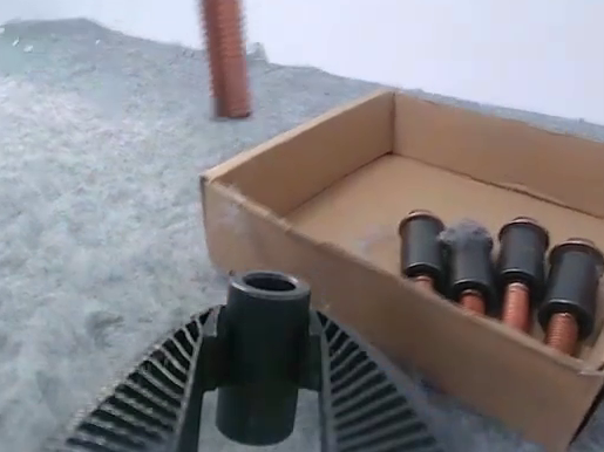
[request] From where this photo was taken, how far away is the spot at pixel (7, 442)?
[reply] Approximately 152mm
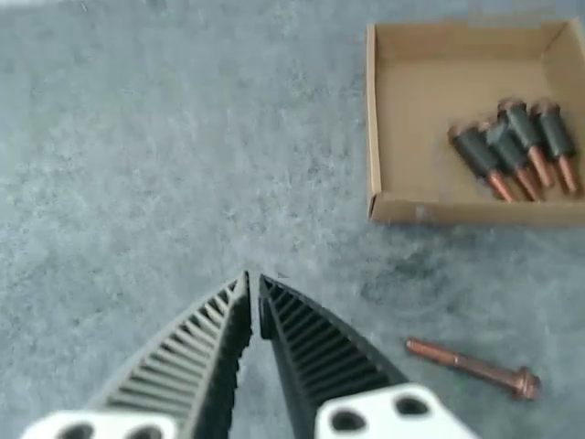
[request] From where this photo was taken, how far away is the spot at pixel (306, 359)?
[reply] Approximately 89mm
